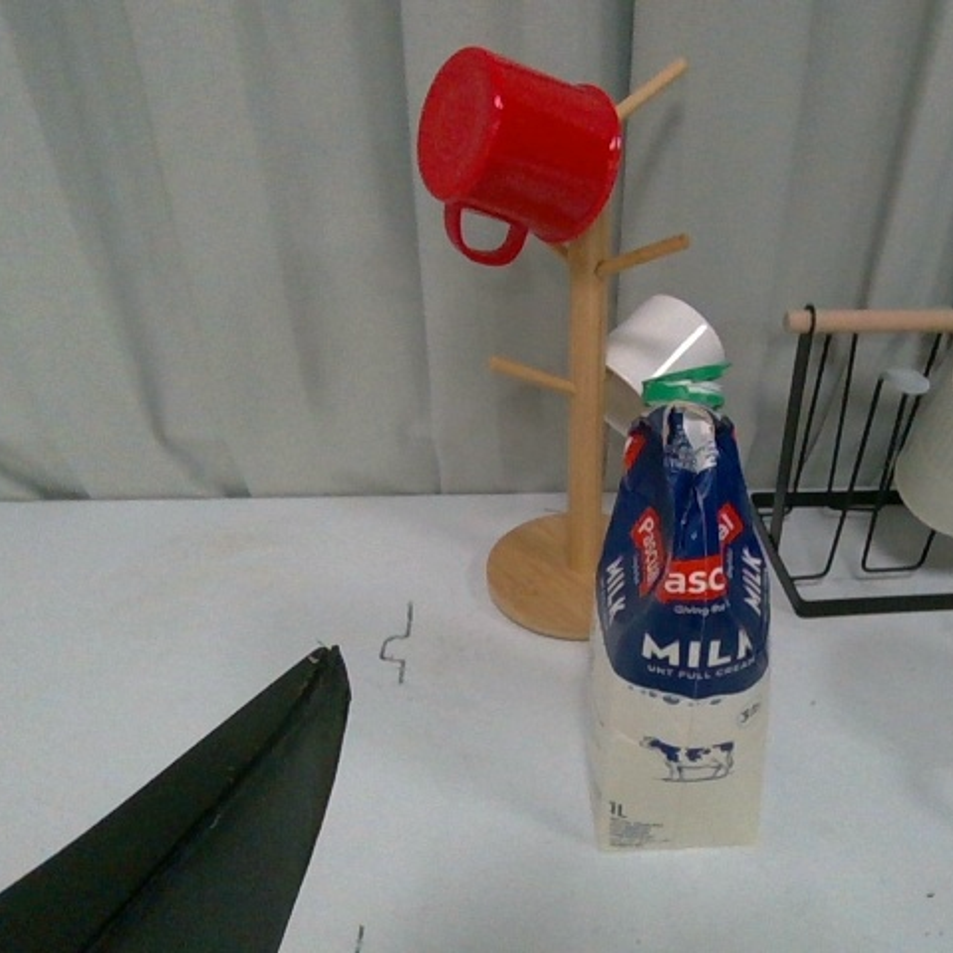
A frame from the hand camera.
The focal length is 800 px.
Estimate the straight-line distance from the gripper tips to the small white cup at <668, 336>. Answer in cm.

Estimated at 38 centimetres.

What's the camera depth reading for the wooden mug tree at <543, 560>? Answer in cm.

I'd estimate 52 centimetres.

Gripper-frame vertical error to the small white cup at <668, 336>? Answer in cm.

Go 9 centimetres down.

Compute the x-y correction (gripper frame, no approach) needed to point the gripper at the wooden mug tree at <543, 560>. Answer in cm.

Move 4 centimetres left and 23 centimetres down.

